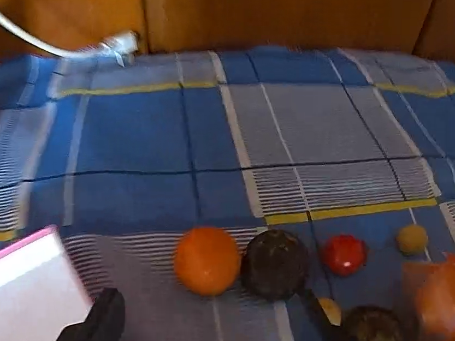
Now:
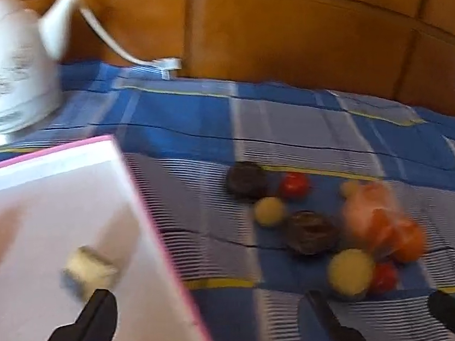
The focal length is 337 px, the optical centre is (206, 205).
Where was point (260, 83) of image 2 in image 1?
[253, 51]
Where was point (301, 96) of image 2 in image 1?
[313, 68]
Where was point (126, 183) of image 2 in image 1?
hidden
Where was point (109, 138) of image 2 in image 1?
[50, 230]
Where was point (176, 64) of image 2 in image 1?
[133, 42]
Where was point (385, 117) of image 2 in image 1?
[417, 86]
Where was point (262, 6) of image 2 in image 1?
out of view
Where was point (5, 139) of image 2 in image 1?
out of view
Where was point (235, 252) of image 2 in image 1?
out of view
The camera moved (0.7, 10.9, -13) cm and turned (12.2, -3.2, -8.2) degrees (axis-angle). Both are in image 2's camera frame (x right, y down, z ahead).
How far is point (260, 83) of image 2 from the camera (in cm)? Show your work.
Match in image 1: (253, 51)
Lens distortion: too large to triangulate
Depth by eye ≈ 51.5 cm
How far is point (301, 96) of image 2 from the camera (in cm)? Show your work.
Match in image 1: (313, 68)
Lens distortion: too large to triangulate
Depth by eye ≈ 48.4 cm
